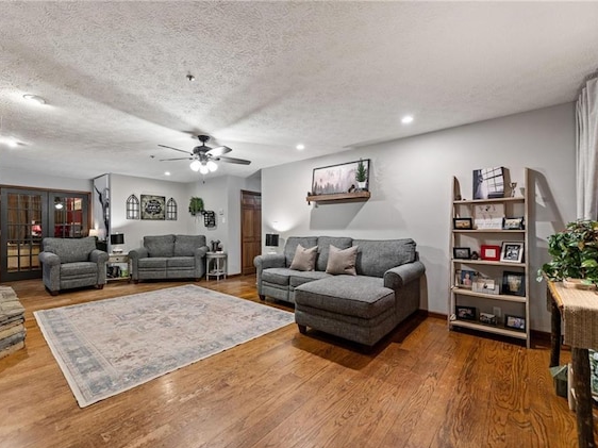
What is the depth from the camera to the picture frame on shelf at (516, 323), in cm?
289.7
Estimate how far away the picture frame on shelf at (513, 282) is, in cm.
298.4
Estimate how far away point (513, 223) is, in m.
2.94
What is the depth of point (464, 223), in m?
3.23
